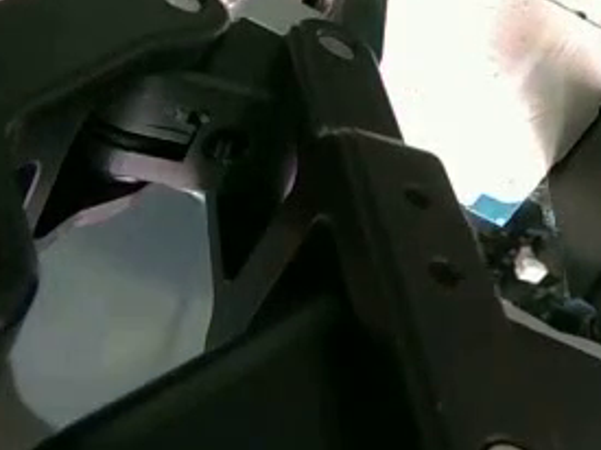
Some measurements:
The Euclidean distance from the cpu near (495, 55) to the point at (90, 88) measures 76 mm.
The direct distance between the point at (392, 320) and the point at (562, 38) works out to 85 mm.
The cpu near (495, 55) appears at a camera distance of 144 mm.
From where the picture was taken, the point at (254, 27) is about 119 mm away.
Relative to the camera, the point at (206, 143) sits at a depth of 111 mm.
